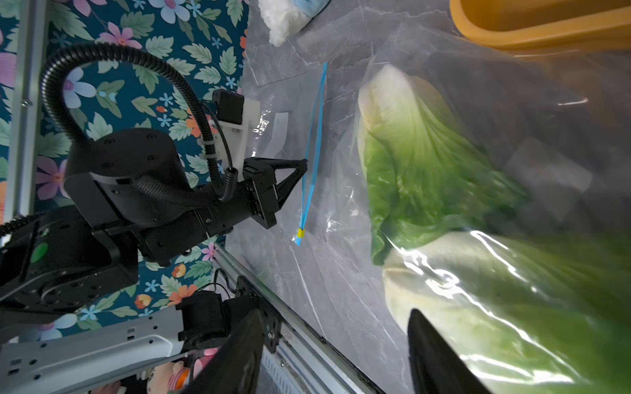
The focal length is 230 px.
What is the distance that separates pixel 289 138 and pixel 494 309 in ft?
1.349

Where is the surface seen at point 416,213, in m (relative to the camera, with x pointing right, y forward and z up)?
(0.070, 0.154, -0.011)

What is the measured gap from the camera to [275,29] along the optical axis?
400 millimetres

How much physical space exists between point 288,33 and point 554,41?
37.9cm

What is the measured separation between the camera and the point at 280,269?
46.5cm

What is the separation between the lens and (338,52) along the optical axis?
0.363 metres

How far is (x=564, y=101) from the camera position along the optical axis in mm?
165

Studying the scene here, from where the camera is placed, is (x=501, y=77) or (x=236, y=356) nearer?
(x=236, y=356)

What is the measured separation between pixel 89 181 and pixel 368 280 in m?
0.288

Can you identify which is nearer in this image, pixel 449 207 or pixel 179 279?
pixel 449 207

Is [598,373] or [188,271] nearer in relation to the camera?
[598,373]

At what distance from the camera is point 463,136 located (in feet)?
0.493

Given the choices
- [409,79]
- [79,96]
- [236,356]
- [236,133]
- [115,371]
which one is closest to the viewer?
[236,356]

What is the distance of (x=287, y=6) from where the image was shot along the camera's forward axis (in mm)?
362

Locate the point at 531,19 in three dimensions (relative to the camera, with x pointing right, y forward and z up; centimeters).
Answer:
(18.2, 17.9, 14.0)

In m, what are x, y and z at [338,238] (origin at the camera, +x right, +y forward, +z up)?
(0.036, 0.347, -0.058)

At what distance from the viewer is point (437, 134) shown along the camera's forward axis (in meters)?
0.156

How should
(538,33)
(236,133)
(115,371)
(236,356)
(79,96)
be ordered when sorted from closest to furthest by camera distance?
(236,356)
(538,33)
(236,133)
(115,371)
(79,96)

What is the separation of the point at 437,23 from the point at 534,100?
0.132 metres

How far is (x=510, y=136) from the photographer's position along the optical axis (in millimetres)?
191

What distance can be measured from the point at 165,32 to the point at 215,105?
56.1 centimetres

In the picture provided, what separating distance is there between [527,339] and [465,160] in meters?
0.094

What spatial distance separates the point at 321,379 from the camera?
360mm
